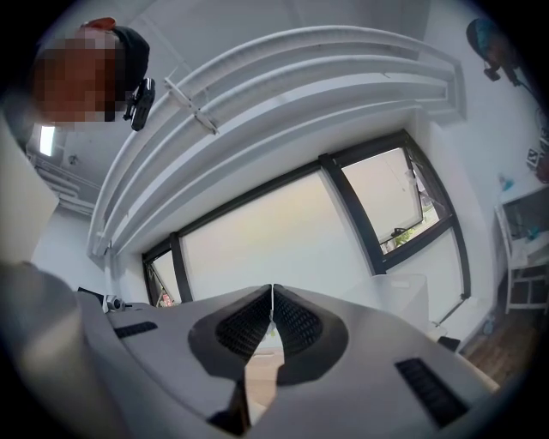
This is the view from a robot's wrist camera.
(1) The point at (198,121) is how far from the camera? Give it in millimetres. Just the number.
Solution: 544
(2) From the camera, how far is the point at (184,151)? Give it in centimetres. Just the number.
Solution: 67
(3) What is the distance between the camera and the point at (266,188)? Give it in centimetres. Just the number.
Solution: 98
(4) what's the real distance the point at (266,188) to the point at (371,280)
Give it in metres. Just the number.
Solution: 0.87
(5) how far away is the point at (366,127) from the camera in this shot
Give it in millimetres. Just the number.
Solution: 673
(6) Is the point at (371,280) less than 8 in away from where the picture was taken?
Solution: no
